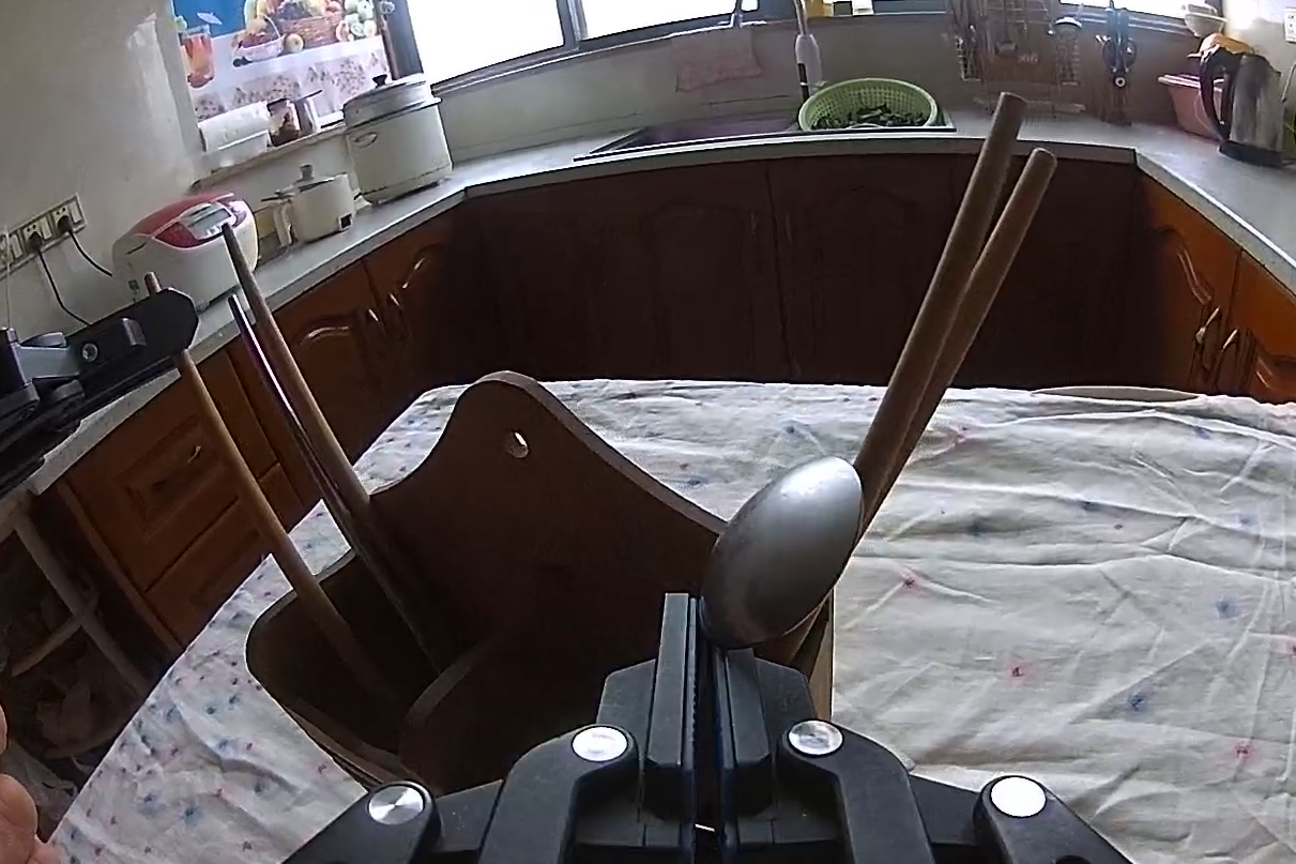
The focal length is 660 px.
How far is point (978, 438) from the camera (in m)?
0.387
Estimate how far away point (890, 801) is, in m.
0.066
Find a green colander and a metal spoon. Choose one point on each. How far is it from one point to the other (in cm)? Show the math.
Green colander: pixel (831, 109), depth ~ 137.3 cm
Metal spoon: pixel (783, 549), depth ~ 9.7 cm
Difference in the image plane ~ 84.3 cm
Depth difference = 137.3 - 9.7 = 127.6 cm
Distance = sqrt(difference in the image plane**2 + depth difference**2) = sqrt(84.3**2 + 127.6**2) = 152.9 cm
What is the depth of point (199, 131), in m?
1.169
